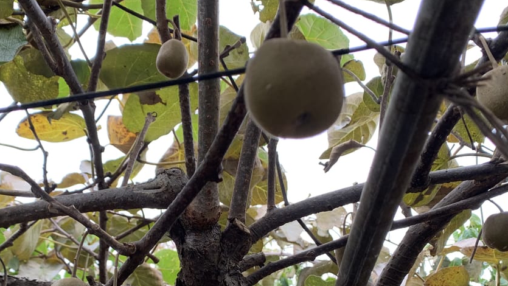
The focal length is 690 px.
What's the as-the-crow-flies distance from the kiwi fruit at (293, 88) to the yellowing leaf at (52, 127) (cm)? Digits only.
62.3
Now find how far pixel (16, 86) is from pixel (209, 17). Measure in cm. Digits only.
27.8
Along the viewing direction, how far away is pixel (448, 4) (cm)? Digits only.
36.0
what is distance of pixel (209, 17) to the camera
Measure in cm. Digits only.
62.8
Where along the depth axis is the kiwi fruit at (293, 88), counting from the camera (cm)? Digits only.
38.7
